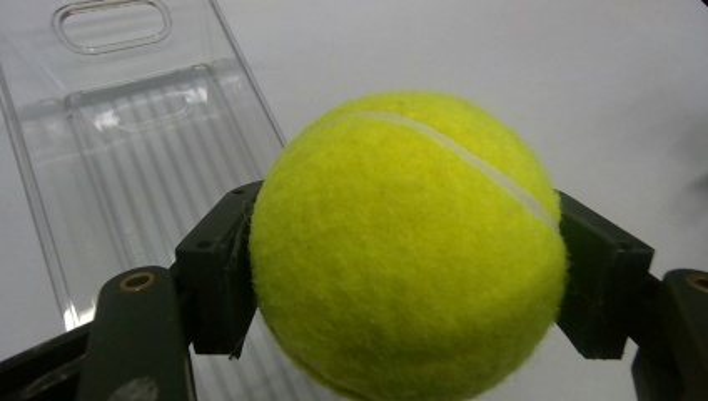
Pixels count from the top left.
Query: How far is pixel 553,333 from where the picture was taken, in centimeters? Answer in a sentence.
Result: In camera coordinates, pixel 553,333 has a depth of 24 centimeters.
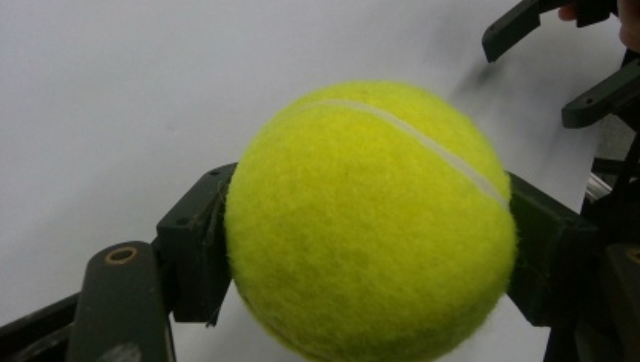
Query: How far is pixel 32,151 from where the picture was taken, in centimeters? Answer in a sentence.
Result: In camera coordinates, pixel 32,151 has a depth of 16 centimeters.
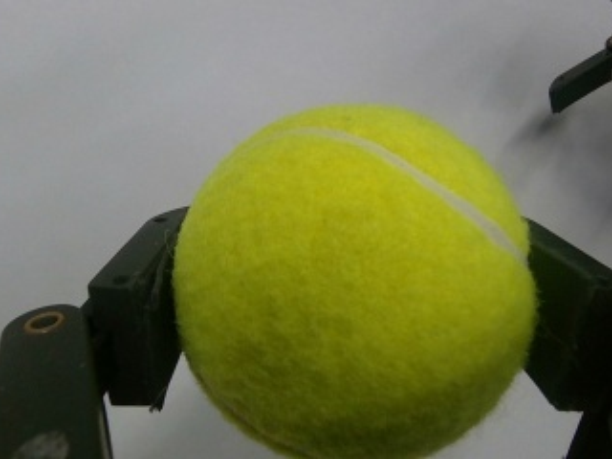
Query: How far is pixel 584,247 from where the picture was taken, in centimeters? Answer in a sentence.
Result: In camera coordinates, pixel 584,247 has a depth of 29 centimeters.
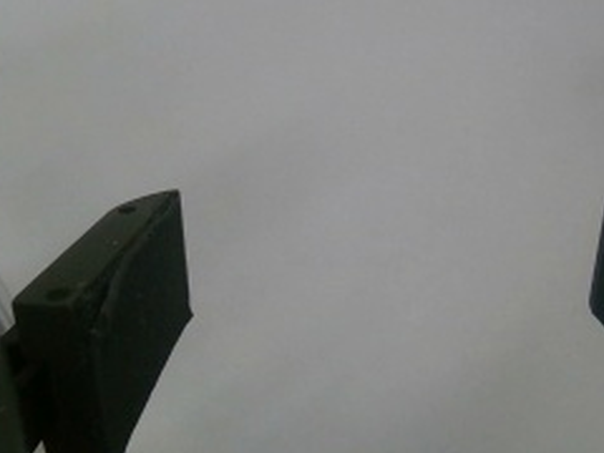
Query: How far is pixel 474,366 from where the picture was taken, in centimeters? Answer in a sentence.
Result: In camera coordinates, pixel 474,366 has a depth of 22 centimeters.
